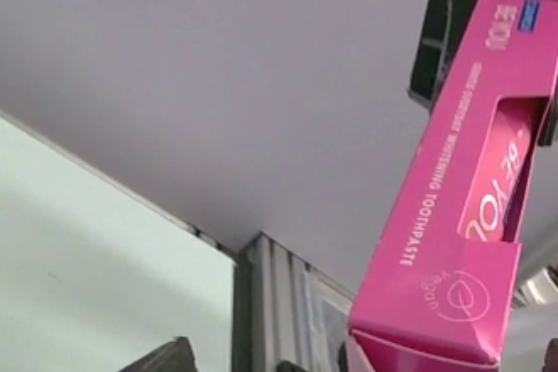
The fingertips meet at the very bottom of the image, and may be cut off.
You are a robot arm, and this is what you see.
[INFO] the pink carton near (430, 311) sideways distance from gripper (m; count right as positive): 0.013
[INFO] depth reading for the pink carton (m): 0.135
